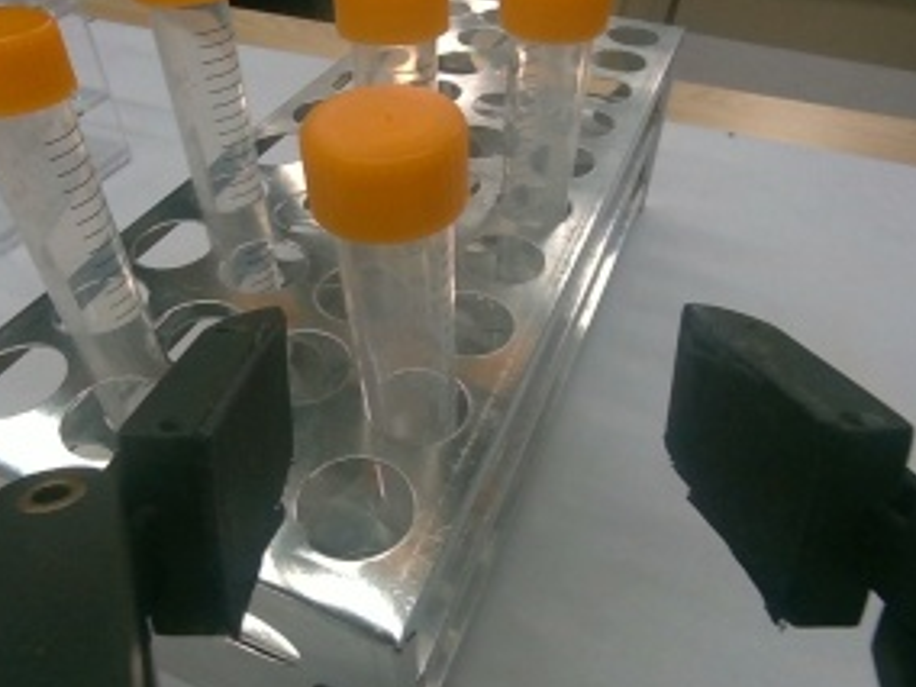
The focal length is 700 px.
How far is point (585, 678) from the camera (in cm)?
16.4
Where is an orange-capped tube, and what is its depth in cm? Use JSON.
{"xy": [382, 137], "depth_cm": 8.3}
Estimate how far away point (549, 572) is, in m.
0.183
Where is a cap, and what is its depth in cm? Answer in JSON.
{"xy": [391, 11], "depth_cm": 12.3}
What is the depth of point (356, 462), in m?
0.116
